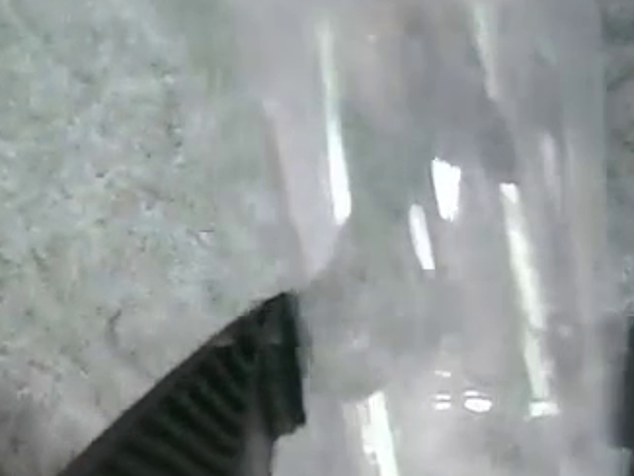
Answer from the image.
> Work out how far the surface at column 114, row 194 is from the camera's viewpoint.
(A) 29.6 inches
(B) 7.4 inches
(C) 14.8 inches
B
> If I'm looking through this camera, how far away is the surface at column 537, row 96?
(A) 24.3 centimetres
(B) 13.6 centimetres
B
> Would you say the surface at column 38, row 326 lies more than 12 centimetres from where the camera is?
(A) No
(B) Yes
B
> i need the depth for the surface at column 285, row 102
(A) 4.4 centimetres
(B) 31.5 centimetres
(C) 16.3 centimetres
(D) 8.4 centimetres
C
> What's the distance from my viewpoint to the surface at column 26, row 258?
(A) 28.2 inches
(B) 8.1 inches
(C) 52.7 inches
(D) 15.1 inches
B
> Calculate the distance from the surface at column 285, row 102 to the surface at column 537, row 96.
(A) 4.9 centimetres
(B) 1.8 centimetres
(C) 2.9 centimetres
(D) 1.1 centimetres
A
